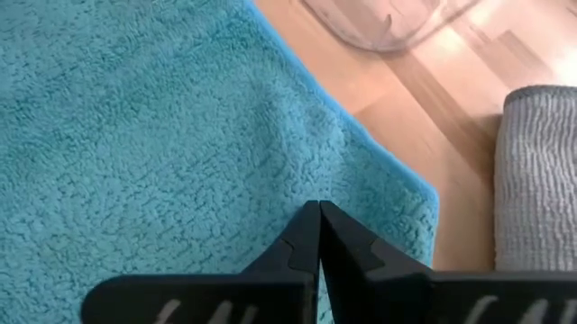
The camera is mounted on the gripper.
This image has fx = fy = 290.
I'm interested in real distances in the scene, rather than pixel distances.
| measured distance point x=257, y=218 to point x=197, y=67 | 3 in |
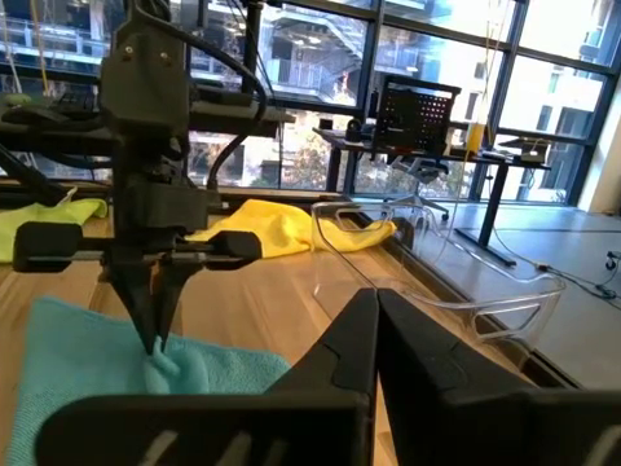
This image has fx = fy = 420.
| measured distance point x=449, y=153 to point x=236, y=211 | 83 in |
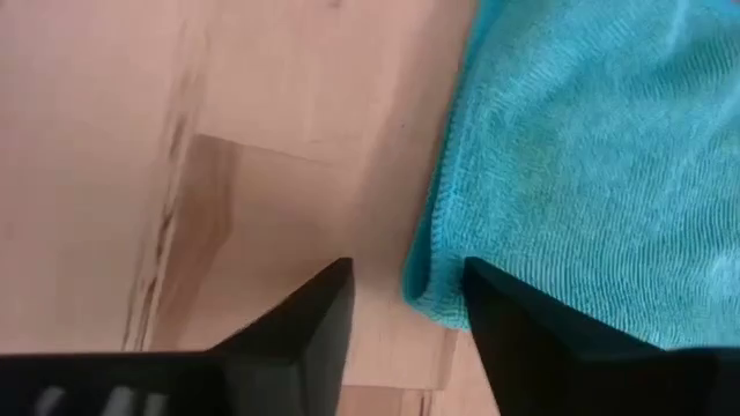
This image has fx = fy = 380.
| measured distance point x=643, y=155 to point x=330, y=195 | 4 in |
